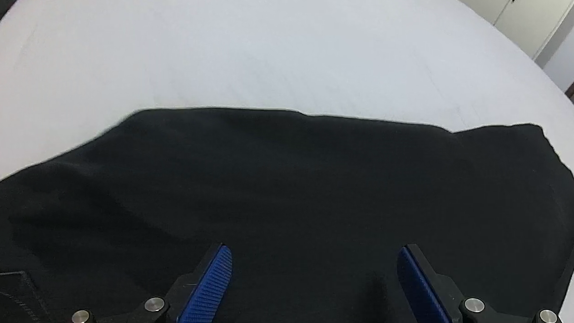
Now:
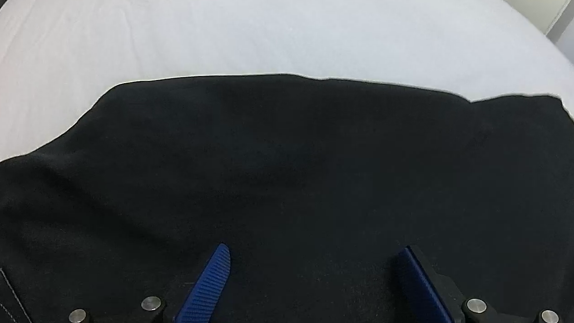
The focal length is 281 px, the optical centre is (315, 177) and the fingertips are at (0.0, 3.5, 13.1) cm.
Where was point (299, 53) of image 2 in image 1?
[297, 85]
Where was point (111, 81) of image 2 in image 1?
[127, 101]
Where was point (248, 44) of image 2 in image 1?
[252, 74]
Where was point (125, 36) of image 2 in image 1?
[137, 57]
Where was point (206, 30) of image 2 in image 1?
[214, 58]
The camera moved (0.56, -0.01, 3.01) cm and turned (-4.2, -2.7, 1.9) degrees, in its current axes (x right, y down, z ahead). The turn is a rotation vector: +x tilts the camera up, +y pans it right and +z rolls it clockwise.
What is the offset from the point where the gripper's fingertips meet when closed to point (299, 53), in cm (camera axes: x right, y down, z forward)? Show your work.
Match in image 1: (297, 85)
Lens distortion: too large to triangulate
Estimated depth ≈ 23.2 cm
Right of the camera ≈ -1.5 cm
Down from the camera ≈ -11.0 cm
From the fingertips = (right, down, depth) - fingertips = (-1.5, -11.0, 23.2) - (0.0, 3.5, 13.1) = (-1.5, -14.5, 10.1) cm
Between the fingers? no
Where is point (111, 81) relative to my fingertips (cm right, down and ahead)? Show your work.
Match in image 1: (127, 101)
Lens distortion: too large to triangulate
Estimated depth ≈ 16.6 cm
Right of the camera ≈ -15.9 cm
Down from the camera ≈ -7.5 cm
From the fingertips = (right, down, depth) - fingertips = (-15.9, -7.5, 16.6) - (0.0, 3.5, 13.1) = (-15.9, -11.0, 3.5) cm
Between the fingers? no
